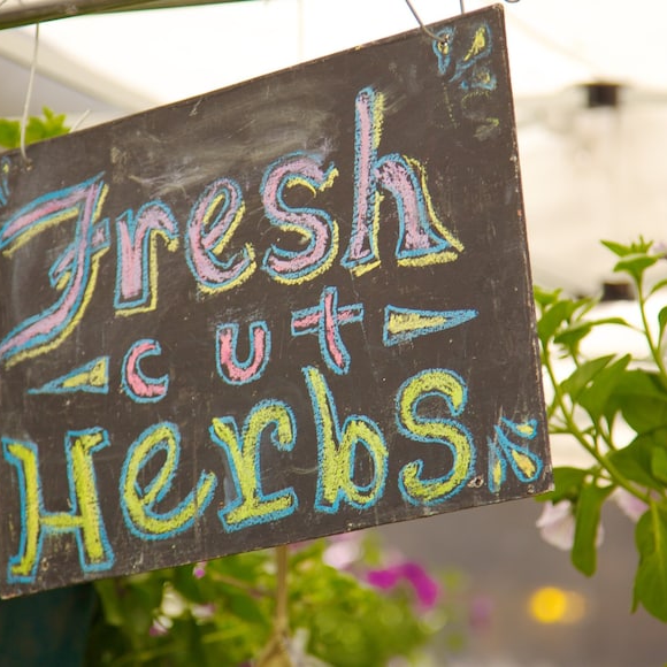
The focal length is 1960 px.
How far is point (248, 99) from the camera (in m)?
1.293
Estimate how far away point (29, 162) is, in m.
1.387
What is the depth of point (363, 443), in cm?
120.8
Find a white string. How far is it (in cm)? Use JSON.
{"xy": [30, 87], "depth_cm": 138.0}
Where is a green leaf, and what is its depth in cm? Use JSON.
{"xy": [662, 568], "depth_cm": 141.4}
